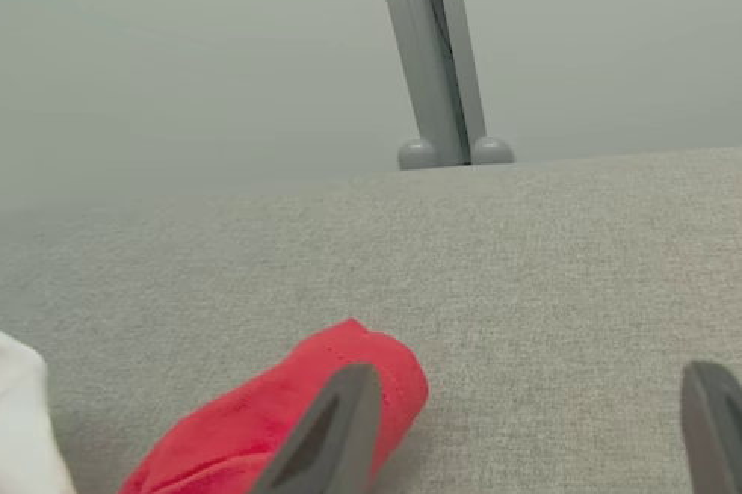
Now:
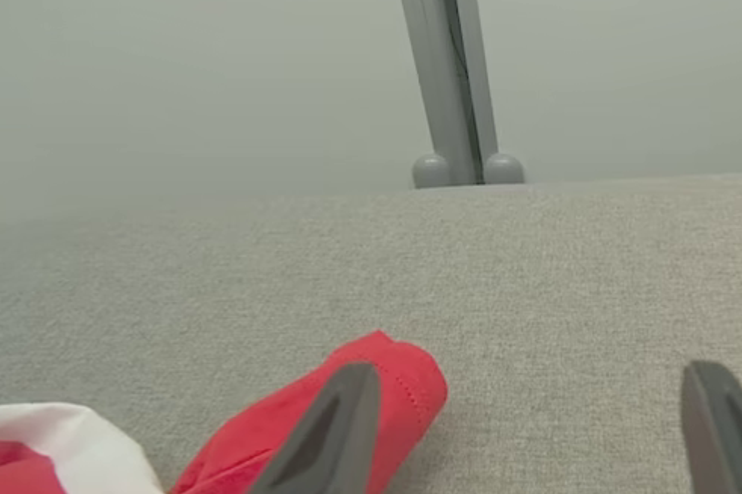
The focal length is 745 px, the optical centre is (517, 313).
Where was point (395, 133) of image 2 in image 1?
[378, 117]
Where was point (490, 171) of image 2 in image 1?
[478, 155]
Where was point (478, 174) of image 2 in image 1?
[466, 158]
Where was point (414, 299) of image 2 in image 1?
[388, 286]
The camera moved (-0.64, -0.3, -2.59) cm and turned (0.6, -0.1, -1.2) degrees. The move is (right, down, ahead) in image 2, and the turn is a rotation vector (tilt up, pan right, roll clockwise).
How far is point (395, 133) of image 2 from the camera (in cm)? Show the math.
Same point in image 1: (378, 117)
Lens distortion: small
Without the rotation = (378, 117) rotated by (-0.6, 0.1, 1.2) degrees = (384, 123)
Disparity in x = 384 - 395 = -11 px
Pixels from centre = 384 - 517 = -133 px
Depth = (focal length * move right - pixels from centre * move ahead) / disparity = (745 * (-0.64) - (-133) * (-2.59)) / (-11) = (-476.8 - 344.47) / (-11) = -821.27 / (-11) = 74.7 cm
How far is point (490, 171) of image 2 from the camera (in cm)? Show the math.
Same point in image 1: (478, 155)
Lens distortion: small
Without the rotation = (478, 155) rotated by (-0.6, 0.1, 1.2) degrees = (483, 162)
Disparity in y = 162 - 171 = -9 px, too small to triangulate
Depth by eye: about 74.9 cm
